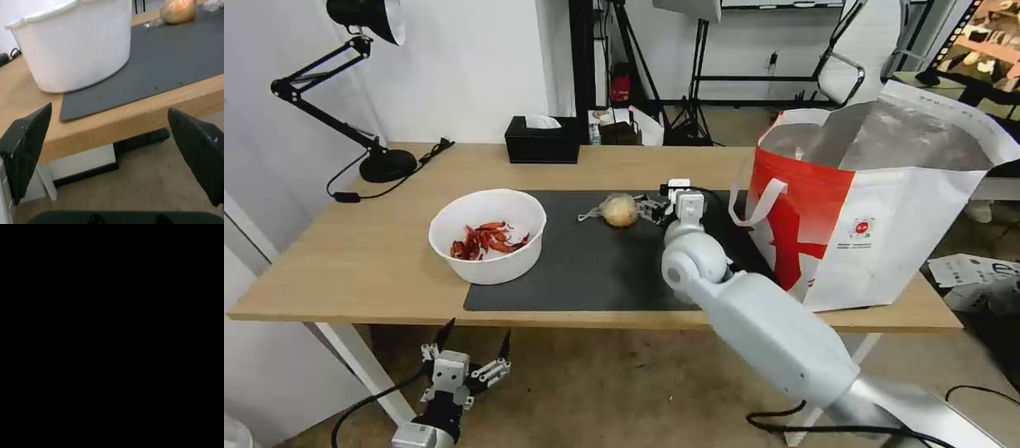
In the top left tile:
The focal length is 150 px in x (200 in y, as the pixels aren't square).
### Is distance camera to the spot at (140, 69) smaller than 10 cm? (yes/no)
no

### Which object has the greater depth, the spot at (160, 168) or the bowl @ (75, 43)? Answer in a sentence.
Of the spot at (160, 168) and the bowl @ (75, 43), the camera is farther from the spot at (160, 168).

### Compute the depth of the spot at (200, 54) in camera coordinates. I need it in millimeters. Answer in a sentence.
Along the camera's viewing axis, the spot at (200, 54) is 249 mm out.

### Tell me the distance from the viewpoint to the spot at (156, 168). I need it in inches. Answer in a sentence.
Relative to the camera, the spot at (156, 168) sits at a depth of 43.6 in.

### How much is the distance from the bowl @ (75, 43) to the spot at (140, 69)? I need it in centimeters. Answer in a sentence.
The bowl @ (75, 43) and the spot at (140, 69) sit about 10.9 cm from each other.

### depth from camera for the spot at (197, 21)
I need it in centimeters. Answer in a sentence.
Measured from the camera, the spot at (197, 21) is 39.0 cm away.

